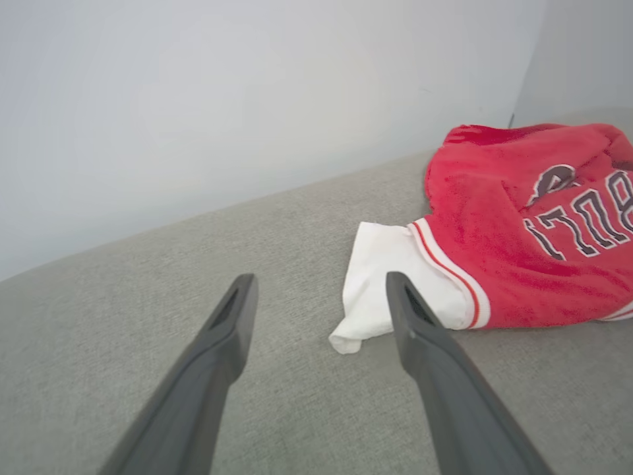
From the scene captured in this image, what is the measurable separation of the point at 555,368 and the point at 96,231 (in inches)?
22.54

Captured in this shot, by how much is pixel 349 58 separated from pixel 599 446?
0.51 metres

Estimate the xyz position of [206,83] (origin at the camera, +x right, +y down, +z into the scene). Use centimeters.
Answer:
(-14.6, -20.6, 43.0)

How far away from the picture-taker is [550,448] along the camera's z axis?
0.599 feet

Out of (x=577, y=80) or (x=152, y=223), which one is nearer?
(x=152, y=223)

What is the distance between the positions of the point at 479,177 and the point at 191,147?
0.38 metres

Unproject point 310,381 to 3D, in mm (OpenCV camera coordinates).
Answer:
(-4, 99, 224)

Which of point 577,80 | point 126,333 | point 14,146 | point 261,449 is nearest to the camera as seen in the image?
point 261,449

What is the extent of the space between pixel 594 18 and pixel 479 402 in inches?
38.85

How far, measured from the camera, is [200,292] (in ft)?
0.97

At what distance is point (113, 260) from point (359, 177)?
292 mm

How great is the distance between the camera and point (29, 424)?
222mm

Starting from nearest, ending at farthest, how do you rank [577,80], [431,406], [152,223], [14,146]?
[431,406]
[14,146]
[152,223]
[577,80]

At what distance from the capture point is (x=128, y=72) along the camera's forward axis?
388 mm

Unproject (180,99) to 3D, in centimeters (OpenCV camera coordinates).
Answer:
(-18.1, -18.3, 43.0)

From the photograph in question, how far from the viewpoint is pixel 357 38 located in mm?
471

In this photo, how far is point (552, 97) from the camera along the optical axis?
2.321 feet

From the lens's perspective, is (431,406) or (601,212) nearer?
(431,406)

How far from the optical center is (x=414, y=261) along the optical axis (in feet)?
0.88

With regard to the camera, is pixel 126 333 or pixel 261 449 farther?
pixel 126 333

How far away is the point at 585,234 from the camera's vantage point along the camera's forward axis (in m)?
0.28

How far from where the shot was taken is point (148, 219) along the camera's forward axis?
510 millimetres

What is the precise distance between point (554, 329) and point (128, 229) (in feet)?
1.79
